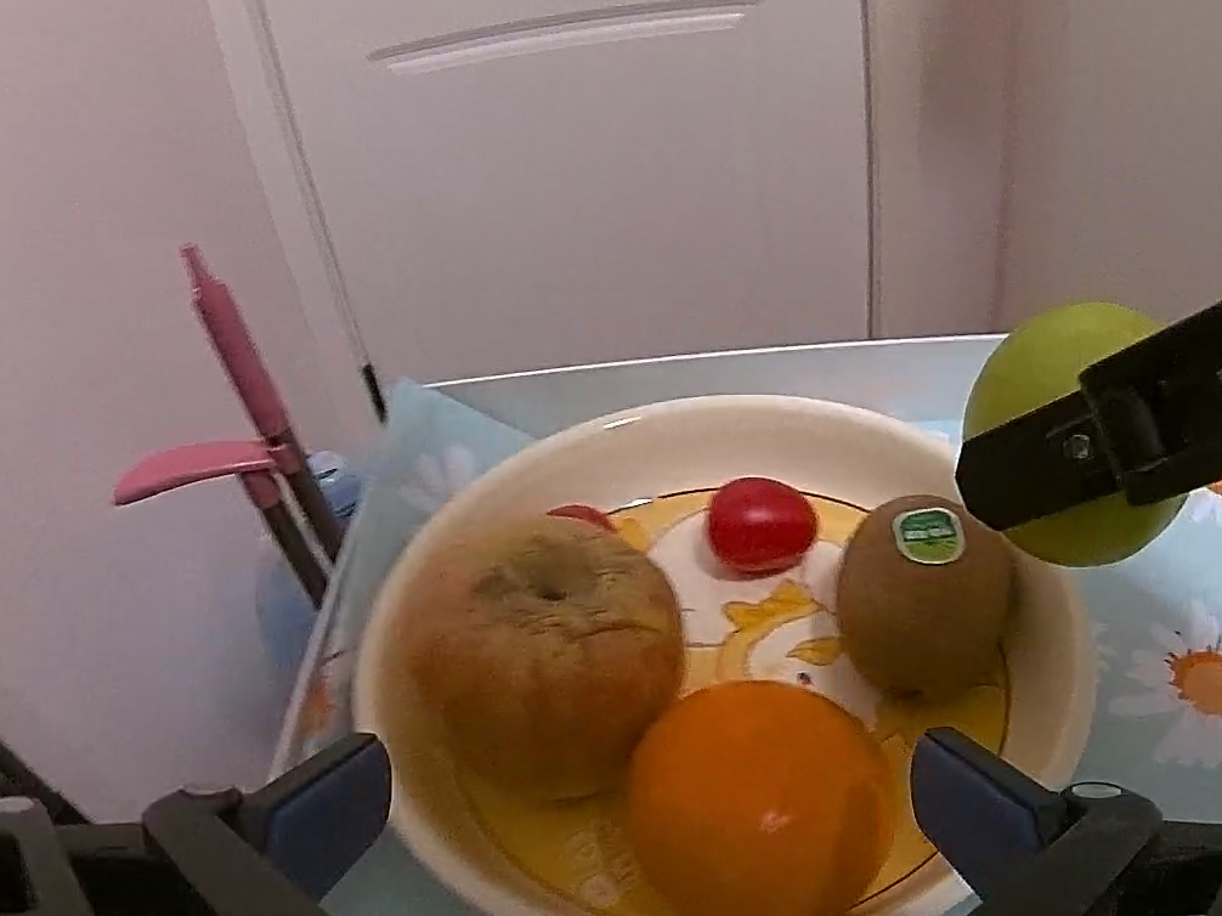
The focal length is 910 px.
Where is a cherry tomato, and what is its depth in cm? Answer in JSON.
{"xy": [759, 522], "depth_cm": 27.8}
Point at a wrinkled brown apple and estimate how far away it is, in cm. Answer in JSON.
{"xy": [541, 650], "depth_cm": 19.8}
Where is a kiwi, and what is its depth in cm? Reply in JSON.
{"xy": [923, 595], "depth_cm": 23.0}
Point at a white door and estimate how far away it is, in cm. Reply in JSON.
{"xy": [565, 0], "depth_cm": 97.2}
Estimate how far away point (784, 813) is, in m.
0.18
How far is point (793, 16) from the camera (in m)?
0.98
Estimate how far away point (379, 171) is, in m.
1.12
